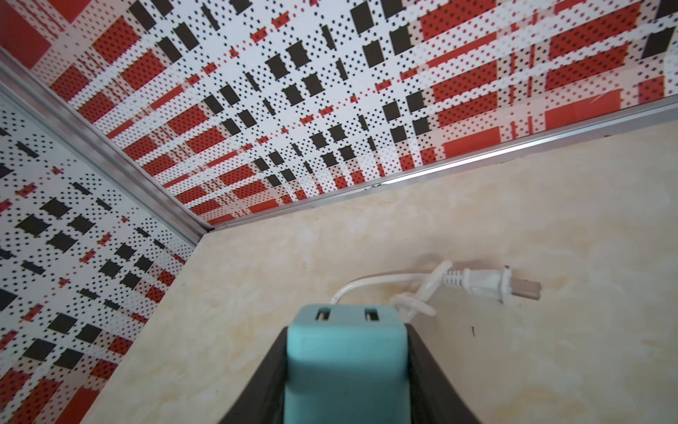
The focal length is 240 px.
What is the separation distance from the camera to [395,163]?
1.172 ft

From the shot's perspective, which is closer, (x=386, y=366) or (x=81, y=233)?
(x=386, y=366)

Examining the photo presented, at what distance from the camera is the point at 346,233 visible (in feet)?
0.955

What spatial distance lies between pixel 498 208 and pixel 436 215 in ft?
0.182

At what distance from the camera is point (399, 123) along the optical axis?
31.9 centimetres

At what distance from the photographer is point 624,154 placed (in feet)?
0.674

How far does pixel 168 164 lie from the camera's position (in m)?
0.408

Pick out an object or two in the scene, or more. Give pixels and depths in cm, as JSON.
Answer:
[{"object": "teal plug block", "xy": [346, 363], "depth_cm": 7.5}, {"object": "white two-prong plug", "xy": [491, 285], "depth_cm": 16.1}]

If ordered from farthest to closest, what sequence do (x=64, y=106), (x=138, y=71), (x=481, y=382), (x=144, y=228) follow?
(x=144, y=228), (x=64, y=106), (x=138, y=71), (x=481, y=382)

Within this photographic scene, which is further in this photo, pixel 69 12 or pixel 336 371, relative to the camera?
pixel 69 12

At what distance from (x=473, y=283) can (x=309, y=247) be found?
19.1 centimetres

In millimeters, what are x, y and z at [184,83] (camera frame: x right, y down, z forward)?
(-209, -151, 311)

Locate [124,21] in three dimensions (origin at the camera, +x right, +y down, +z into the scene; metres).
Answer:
(-0.248, -0.197, 0.268)

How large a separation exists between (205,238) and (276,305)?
26.3cm

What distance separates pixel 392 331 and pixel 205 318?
1.015 ft

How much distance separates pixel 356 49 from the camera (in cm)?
26.4

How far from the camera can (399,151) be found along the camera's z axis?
13.64 inches

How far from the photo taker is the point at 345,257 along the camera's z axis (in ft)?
0.871
